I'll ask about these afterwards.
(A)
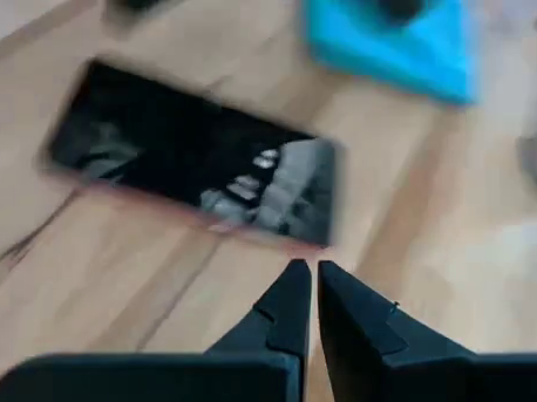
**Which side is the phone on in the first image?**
left

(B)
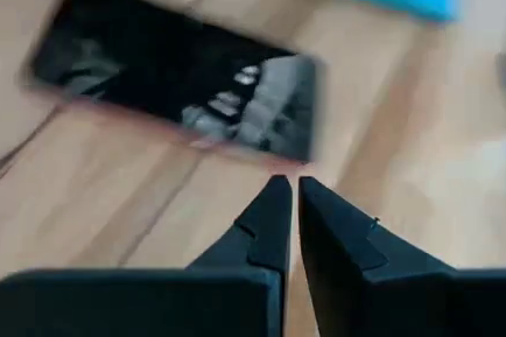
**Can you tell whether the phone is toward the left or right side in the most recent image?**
left

